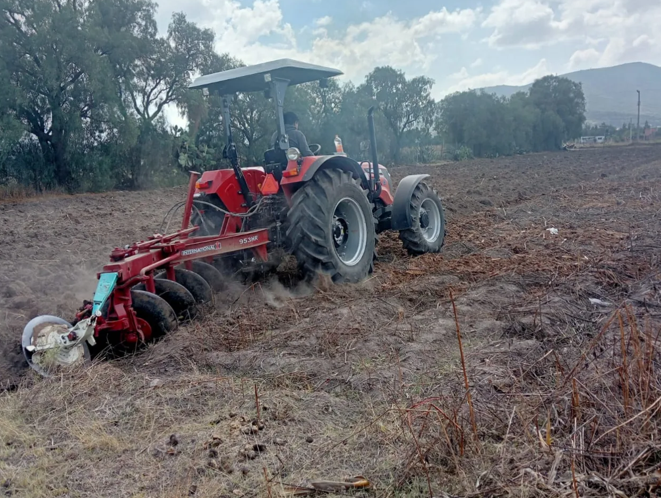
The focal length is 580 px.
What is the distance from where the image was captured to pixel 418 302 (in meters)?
4.98

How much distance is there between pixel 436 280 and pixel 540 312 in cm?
172

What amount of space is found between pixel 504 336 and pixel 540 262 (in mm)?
2471

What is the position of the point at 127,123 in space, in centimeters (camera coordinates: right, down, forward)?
(-736, -454, 2088)

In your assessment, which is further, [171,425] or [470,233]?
[470,233]

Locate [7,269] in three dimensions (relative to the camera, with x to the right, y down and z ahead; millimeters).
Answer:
(-3696, 234, 6678)

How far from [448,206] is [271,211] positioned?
6993 millimetres

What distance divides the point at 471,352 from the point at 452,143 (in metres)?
42.7

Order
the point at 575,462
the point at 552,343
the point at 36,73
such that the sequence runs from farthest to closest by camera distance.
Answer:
1. the point at 36,73
2. the point at 552,343
3. the point at 575,462

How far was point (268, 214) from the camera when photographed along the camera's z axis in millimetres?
5784

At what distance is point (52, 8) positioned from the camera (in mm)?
19504

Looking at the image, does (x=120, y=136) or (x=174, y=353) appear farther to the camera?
(x=120, y=136)

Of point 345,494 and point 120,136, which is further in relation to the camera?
point 120,136

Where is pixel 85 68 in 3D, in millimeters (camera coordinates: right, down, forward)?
(-8410, -6187, 19730)

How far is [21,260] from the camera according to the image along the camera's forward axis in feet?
24.3

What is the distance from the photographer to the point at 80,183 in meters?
20.8

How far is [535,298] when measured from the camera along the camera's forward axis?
4.67m

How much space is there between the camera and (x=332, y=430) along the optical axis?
287 cm

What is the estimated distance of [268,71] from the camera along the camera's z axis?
17.5 feet

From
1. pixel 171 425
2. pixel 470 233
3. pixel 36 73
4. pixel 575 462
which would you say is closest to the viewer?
pixel 575 462

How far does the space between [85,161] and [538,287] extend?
19.2 metres

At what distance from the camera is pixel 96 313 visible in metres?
3.96

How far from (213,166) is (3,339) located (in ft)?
64.3
